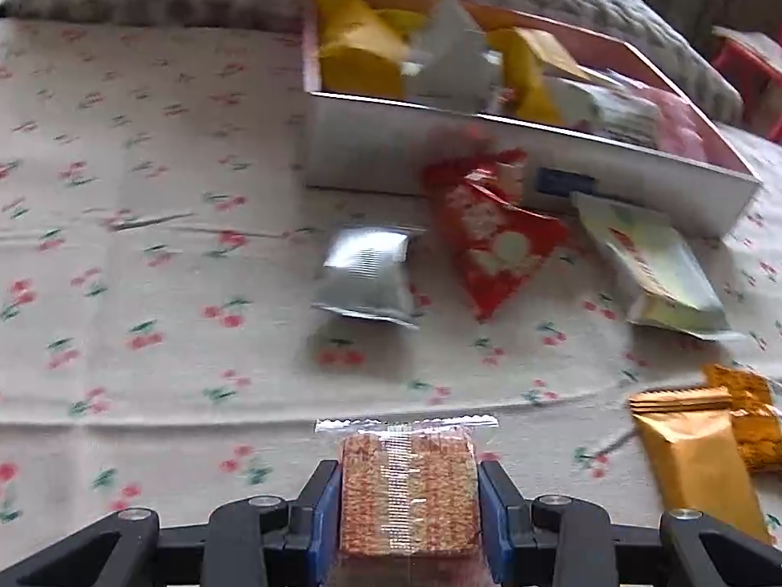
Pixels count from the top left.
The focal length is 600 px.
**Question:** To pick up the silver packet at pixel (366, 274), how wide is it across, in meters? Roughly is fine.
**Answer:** 0.03 meters

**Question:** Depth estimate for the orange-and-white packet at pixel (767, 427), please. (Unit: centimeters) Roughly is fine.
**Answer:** 21 centimeters

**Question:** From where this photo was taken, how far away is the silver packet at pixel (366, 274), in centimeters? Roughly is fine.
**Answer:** 21 centimeters

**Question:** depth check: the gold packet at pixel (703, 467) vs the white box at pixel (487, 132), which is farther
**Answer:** the white box

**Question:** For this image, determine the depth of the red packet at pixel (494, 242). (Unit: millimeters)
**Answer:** 229 millimeters

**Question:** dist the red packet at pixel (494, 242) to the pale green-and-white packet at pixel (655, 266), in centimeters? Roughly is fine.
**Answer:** 8 centimeters

